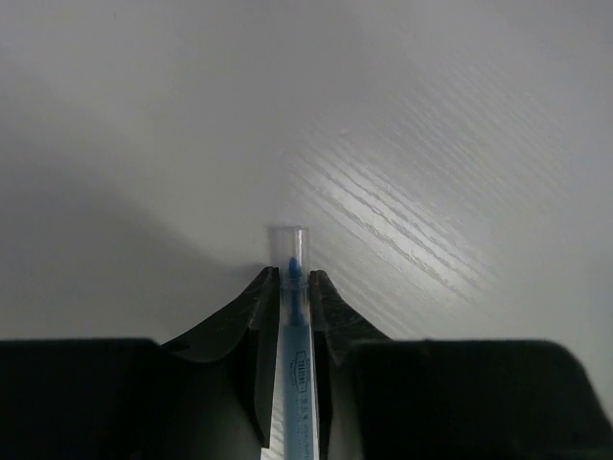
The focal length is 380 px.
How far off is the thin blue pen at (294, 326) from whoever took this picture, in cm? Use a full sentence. In this image, the depth of the thin blue pen at (294, 326) is roughly 14.7 cm.
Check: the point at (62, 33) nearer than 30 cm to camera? yep
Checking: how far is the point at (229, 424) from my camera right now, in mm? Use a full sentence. The camera sees the point at (229, 424) at a depth of 64 mm.
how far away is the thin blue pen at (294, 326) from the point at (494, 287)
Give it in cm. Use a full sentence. The point at (494, 287) and the thin blue pen at (294, 326) sit about 9.7 cm from each other.
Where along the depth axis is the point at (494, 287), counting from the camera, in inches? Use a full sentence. The point at (494, 287) has a depth from the camera of 6.9 in.
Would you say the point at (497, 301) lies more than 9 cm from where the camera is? yep
